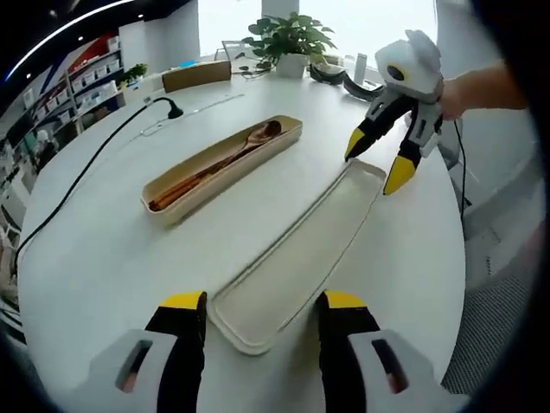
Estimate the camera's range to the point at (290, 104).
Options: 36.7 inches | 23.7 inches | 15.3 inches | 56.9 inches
15.3 inches
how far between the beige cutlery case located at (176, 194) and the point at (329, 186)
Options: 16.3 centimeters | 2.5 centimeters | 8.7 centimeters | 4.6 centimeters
16.3 centimeters
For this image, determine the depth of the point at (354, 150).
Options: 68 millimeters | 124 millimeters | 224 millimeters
224 millimeters
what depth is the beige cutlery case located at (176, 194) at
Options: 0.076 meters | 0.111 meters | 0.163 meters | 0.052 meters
0.163 meters
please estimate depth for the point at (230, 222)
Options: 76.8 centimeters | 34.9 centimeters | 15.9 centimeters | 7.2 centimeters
15.9 centimeters
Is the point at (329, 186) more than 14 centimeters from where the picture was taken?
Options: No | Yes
Yes
